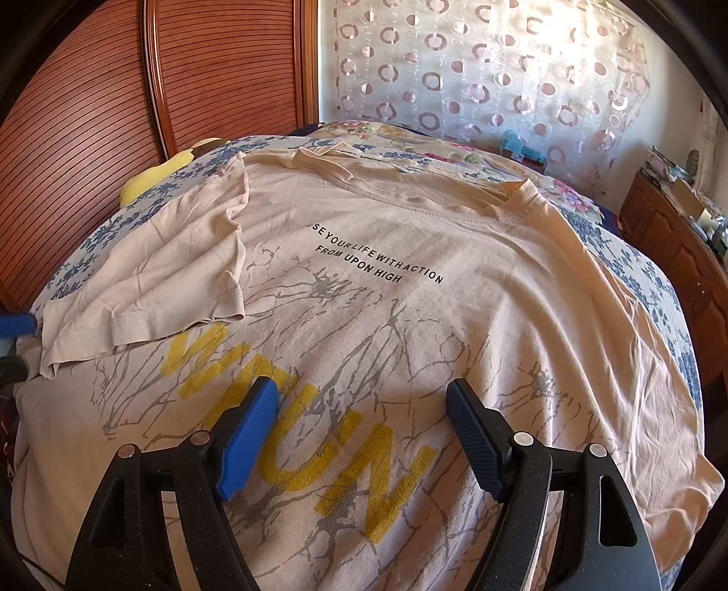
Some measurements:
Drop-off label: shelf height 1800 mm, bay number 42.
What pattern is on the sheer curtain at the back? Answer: Rows of circles or rings
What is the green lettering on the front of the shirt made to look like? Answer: The large lettering on the shirt is yellow, not green.
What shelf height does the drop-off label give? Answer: 1800 mm
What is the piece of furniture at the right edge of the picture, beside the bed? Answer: A brown wooden cabinet
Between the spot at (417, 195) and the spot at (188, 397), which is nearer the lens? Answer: spot at (188, 397)
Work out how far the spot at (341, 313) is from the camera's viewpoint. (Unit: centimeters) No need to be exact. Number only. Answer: 15
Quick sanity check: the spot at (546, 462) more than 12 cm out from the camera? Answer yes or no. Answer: No
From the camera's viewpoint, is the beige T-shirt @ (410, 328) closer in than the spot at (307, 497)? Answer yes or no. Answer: No
